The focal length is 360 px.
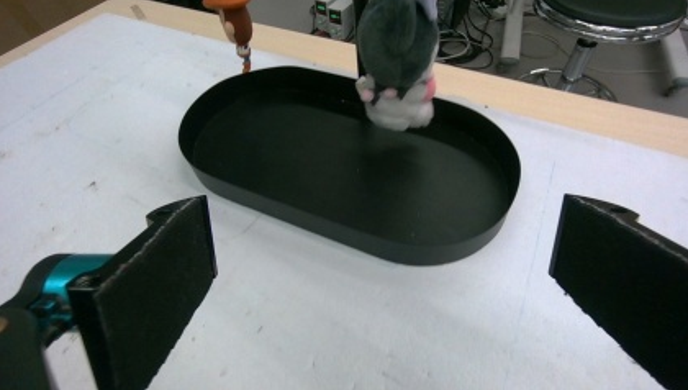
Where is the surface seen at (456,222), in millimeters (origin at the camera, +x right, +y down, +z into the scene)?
(86, 21, 273)

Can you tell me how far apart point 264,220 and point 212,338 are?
0.095 metres

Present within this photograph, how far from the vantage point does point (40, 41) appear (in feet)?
1.804

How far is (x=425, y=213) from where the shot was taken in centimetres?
28.0

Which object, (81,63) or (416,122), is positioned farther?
(81,63)

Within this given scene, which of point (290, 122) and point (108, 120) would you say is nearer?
point (290, 122)

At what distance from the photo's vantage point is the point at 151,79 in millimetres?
428

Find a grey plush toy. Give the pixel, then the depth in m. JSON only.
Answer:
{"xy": [398, 59], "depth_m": 0.236}

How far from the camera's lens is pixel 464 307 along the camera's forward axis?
0.233 metres

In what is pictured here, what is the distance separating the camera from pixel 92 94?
1.378 ft

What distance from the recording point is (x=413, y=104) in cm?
27.1

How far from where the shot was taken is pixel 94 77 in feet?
1.449

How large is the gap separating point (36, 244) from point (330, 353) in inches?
10.24

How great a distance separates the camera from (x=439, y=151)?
12.55 inches

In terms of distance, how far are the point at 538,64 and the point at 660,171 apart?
1.367 meters

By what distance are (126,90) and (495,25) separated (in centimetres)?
168.4

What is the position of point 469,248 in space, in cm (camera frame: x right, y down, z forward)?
(8.5, 3.6, 24.2)

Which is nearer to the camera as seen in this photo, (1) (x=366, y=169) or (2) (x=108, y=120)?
(1) (x=366, y=169)

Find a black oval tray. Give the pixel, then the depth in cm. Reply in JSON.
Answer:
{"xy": [244, 195], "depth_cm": 28.2}

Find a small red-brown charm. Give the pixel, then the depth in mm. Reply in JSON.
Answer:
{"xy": [230, 20], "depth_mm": 279}
